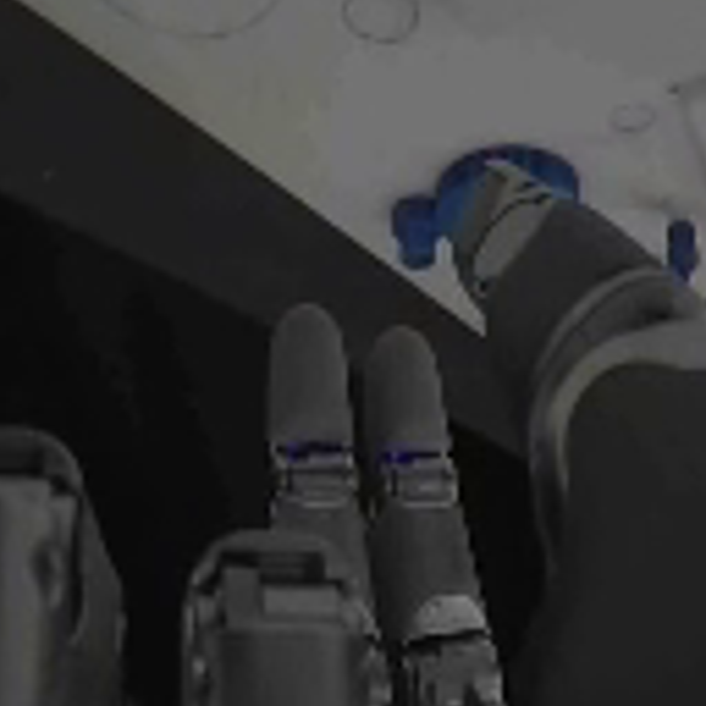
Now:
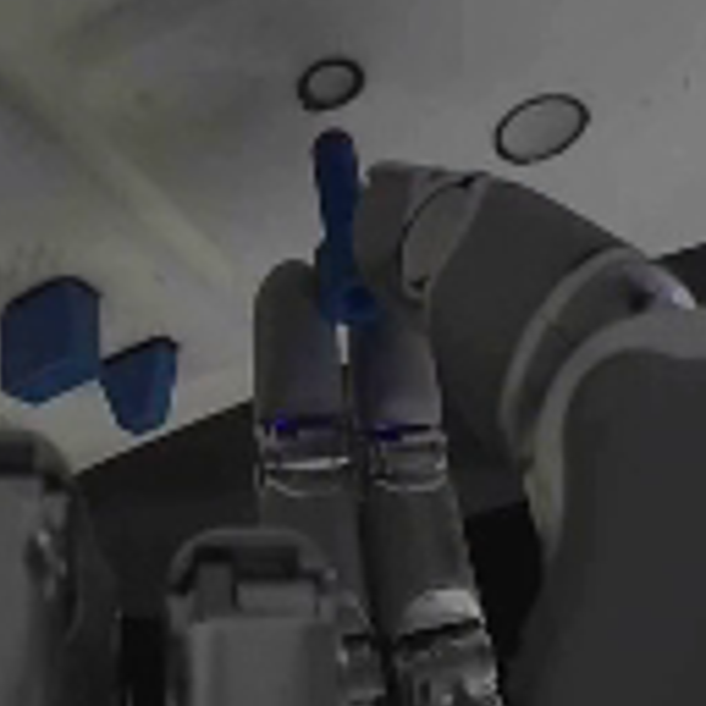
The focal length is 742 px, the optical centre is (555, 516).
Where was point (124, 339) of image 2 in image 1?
out of view
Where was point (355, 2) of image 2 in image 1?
out of view
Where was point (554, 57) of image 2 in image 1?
out of view
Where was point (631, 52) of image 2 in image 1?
out of view
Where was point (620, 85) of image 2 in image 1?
out of view
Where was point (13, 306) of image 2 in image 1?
out of view
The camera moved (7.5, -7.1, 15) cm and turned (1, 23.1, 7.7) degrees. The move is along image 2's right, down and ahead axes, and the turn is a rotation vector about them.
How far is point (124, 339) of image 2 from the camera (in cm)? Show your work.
In image 1: out of view, so can't triangulate
Depth ≈ 17.4 cm
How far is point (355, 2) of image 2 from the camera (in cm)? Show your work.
In image 1: out of view, so can't triangulate
Depth ≈ 11.0 cm
